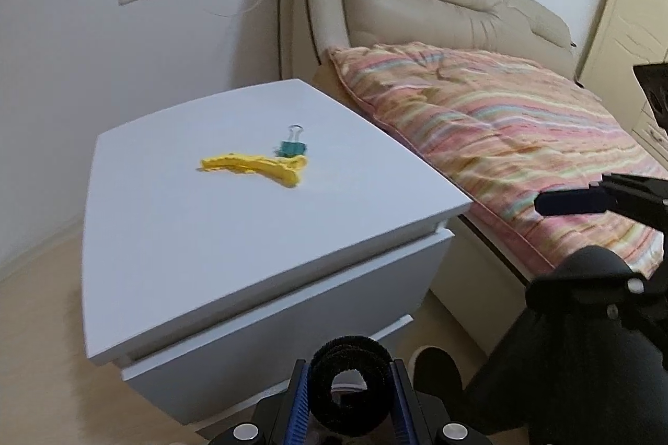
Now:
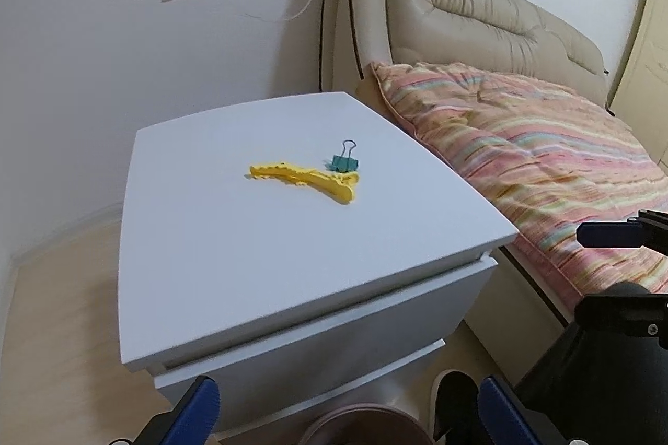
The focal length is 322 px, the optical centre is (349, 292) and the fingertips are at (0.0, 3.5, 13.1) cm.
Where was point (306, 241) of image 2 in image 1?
[254, 226]
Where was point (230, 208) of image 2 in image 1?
[183, 201]
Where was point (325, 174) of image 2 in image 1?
[273, 160]
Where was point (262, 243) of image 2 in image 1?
[212, 232]
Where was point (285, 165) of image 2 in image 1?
[234, 156]
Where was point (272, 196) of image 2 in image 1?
[223, 186]
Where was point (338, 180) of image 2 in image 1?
[285, 165]
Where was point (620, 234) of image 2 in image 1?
[582, 200]
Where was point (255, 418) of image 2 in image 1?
[229, 405]
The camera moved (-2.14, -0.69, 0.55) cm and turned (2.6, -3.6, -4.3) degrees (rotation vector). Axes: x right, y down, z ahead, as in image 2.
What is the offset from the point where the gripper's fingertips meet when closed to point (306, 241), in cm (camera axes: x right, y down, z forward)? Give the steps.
In image 1: (254, 226)
Lens distortion: too large to triangulate
Estimated depth ~ 24.0 cm
Right of the camera = (x - centre x) * depth / focal length = (306 - 349) * 24.0 / 322 = -3.2 cm
Down from the camera = (y - centre y) * depth / focal length = (241 - 292) * 24.0 / 322 = -3.8 cm
From the fingertips = (right, down, depth) - fingertips = (-3.2, -3.8, 24.0) - (0.0, 3.5, 13.1) = (-3.2, -7.3, 10.9) cm
Between the fingers? no
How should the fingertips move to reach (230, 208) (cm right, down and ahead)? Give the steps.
In image 1: (183, 201)
Lens distortion: too large to triangulate
Estimated depth ~ 25.6 cm
Right of the camera ~ -10.2 cm
Down from the camera ~ -7.3 cm
From the fingertips = (right, down, depth) - fingertips = (-10.2, -7.3, 25.6) - (0.0, 3.5, 13.1) = (-10.2, -10.8, 12.5) cm
Between the fingers? no
